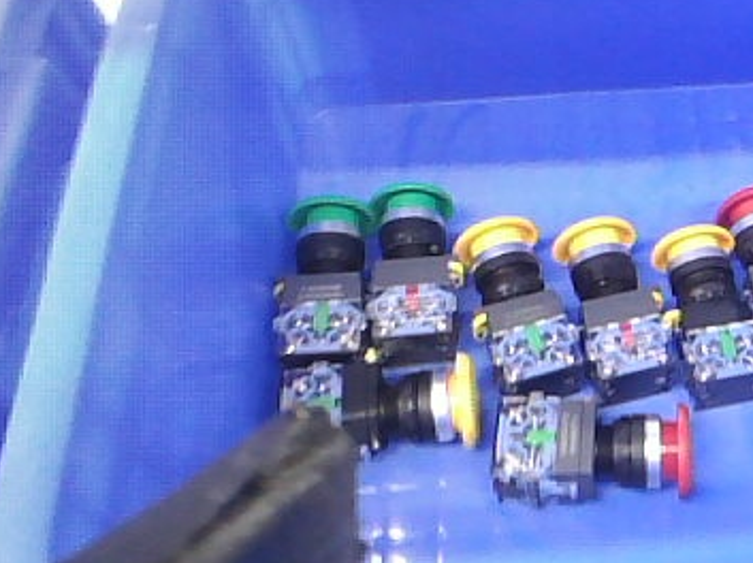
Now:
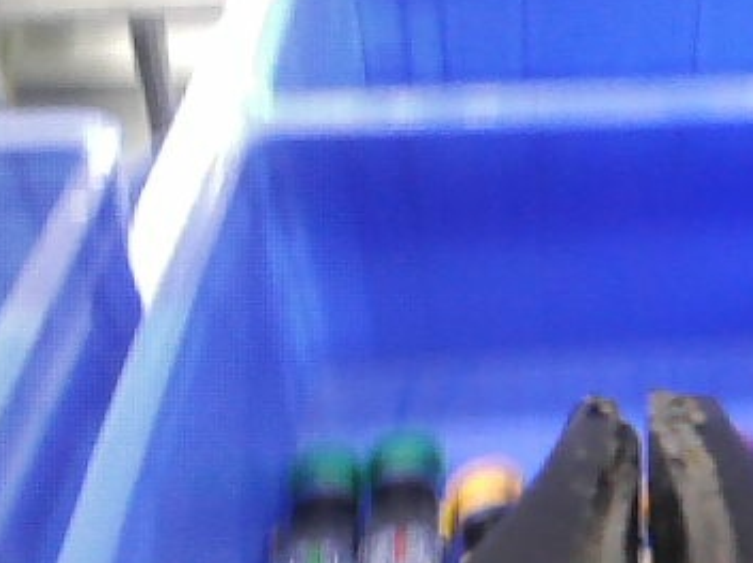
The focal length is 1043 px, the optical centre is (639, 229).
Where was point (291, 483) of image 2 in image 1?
[293, 229]
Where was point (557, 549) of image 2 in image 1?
on the gripper
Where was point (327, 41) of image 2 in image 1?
out of view
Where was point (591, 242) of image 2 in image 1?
out of view
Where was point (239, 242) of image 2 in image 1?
out of view
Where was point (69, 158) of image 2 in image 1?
out of view
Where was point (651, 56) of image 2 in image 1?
out of view
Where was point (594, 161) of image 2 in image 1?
out of view
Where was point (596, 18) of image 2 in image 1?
out of view
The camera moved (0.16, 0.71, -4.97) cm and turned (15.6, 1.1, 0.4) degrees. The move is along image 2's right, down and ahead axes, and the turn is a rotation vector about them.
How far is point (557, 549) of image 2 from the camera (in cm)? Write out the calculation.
Match in image 1: it moves with the camera, so can't triangulate
Estimated depth: about 8.4 cm
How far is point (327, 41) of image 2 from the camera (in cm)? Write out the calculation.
Match in image 1: out of view, so can't triangulate
Estimated depth: about 67.8 cm
